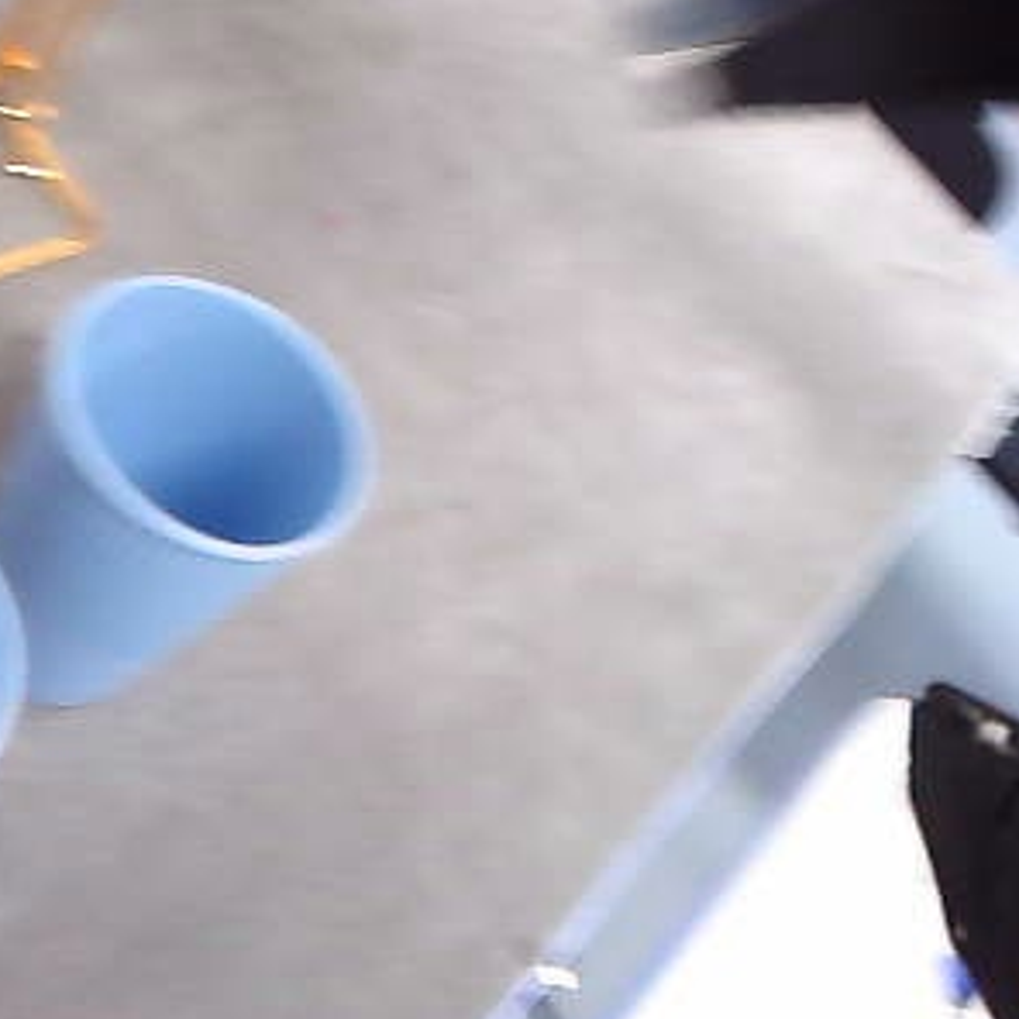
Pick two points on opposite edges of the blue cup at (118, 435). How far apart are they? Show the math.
Physical size ~ 7.7 cm
Edges: (53, 340), (234, 605)
Apparent size = sqrt((234 - 53)**2 + (605 - 340)**2) = 321 px
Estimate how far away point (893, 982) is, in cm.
54.3
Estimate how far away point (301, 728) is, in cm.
47.3
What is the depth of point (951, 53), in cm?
31.4
